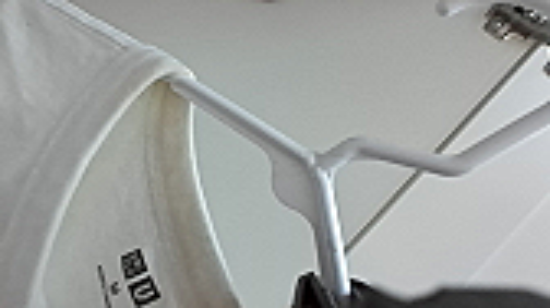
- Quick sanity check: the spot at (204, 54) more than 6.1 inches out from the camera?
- Yes.
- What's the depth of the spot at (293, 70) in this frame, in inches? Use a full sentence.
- From the look of it, the spot at (293, 70) is 11.8 inches from the camera.
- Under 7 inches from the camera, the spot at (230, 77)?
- No.
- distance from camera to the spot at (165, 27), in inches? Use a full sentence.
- From the look of it, the spot at (165, 27) is 12.0 inches from the camera.
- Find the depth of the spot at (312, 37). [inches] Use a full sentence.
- From the look of it, the spot at (312, 37) is 11.7 inches from the camera.
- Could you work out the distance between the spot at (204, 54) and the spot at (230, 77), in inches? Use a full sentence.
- Between the spot at (204, 54) and the spot at (230, 77), the distance is 1.4 inches.
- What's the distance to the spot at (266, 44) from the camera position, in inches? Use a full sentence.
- The camera sees the spot at (266, 44) at a depth of 11.7 inches.
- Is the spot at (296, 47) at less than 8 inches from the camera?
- No.
